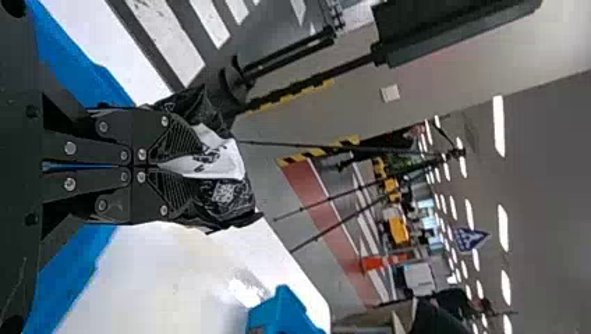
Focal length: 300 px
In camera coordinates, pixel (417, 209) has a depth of 8.6 m.
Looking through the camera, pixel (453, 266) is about 7.8 m away.
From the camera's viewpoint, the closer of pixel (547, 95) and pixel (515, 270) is pixel (547, 95).
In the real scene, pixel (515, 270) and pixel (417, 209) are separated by 3.1 m, point to point.
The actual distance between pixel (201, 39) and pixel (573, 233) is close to 4.3 m.
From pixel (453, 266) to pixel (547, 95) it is 5.9 m.
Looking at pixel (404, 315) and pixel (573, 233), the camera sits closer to pixel (404, 315).
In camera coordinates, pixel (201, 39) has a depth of 2.3 m.
